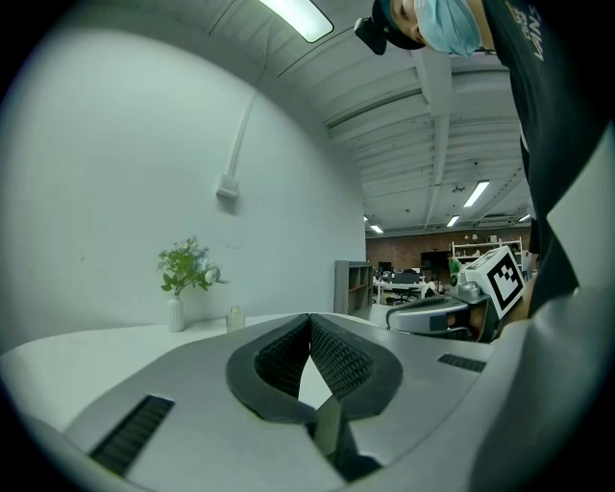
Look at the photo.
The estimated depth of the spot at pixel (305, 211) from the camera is 1089 mm.
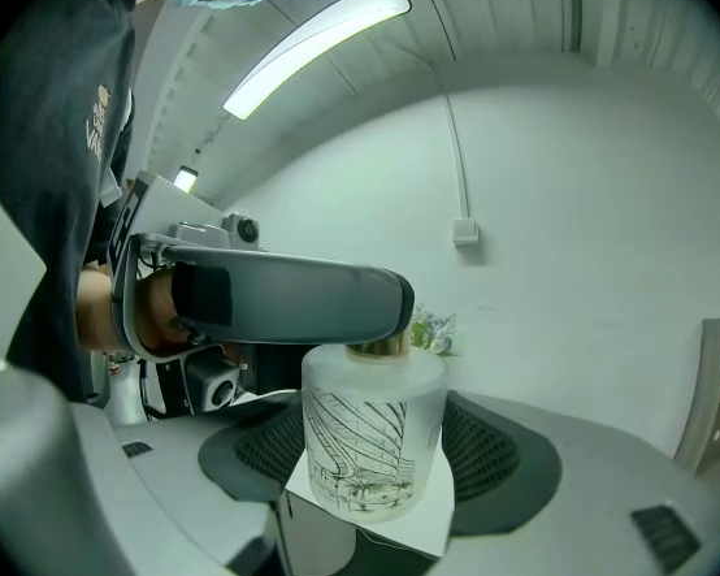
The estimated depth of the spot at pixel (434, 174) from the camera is 757 mm.
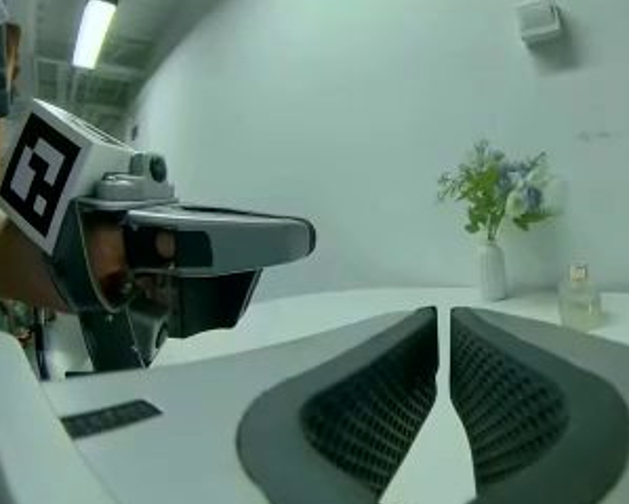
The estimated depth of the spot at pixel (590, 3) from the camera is 341 mm.
